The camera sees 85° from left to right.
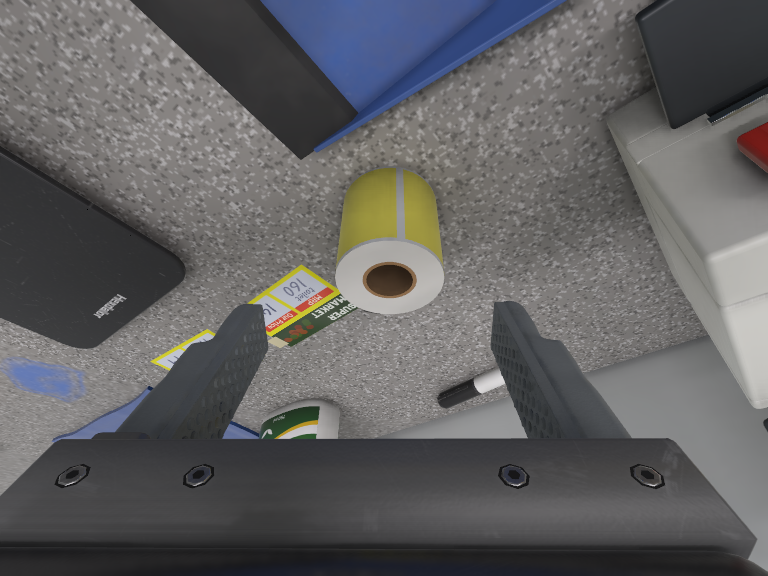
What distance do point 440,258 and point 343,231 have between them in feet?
0.18

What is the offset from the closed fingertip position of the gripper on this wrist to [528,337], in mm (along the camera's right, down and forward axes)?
(47, 1, -32)

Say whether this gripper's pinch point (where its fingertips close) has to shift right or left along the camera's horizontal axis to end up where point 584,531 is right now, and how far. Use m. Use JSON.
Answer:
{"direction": "right", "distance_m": 0.030}

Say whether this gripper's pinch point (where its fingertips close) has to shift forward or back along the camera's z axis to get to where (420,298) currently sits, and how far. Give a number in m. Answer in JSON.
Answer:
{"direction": "forward", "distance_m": 0.072}

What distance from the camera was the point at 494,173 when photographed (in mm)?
248

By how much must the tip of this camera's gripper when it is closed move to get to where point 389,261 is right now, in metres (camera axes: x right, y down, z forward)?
(0.005, -0.028, 0.050)

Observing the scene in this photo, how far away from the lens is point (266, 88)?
8.23 inches

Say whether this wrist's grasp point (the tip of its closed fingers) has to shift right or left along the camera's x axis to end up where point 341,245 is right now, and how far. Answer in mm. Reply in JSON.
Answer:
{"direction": "left", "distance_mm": 20}

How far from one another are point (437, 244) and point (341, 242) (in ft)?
0.17

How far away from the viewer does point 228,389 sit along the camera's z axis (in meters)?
0.12

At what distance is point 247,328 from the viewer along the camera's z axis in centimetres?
14.4

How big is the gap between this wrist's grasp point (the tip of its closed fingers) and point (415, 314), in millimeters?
190

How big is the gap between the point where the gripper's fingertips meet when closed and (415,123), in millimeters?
122

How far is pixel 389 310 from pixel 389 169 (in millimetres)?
81

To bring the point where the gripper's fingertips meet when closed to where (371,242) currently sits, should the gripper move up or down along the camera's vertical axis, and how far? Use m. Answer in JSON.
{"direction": "up", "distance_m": 0.037}

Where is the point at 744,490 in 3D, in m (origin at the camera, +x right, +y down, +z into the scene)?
(0.261, 0.146, 0.304)

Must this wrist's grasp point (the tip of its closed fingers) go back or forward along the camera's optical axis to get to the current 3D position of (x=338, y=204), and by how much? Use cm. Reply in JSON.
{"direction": "forward", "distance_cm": 10.3}

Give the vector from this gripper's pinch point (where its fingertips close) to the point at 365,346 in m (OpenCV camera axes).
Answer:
(-0.015, 0.039, 0.224)

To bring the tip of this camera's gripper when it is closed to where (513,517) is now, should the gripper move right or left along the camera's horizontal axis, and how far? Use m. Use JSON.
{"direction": "right", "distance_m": 0.021}

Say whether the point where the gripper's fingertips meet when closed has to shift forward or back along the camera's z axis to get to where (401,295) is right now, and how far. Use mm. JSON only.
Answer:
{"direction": "forward", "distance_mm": 70}
